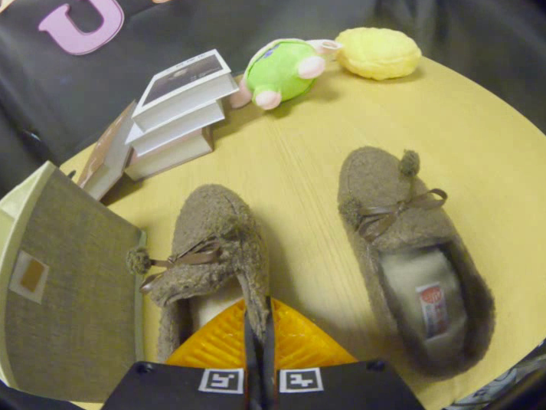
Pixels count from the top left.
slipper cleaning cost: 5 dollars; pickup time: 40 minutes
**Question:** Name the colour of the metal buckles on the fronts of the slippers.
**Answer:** The slippers don't have metal buckles; they have brown ribbon bows on the front.

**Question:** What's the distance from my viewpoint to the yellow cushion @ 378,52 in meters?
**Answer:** 0.336

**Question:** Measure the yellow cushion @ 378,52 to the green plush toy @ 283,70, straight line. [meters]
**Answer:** 0.184

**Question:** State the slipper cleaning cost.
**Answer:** The slipper cleaning cost is 5 dollars.

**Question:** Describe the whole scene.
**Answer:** A pair of fuzzy brown slippers sits on a light wooden table, with a gripper with orange fingers holding or touching the left one. Around them are some books, a green and pink plush toy, a soft yellow object and a grey fabric box. A dark covering and part of a purple letter-like shape are visible behind the table.

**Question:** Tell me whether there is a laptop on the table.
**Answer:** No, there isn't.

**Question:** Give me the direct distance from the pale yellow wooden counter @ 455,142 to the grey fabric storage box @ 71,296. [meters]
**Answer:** 0.483

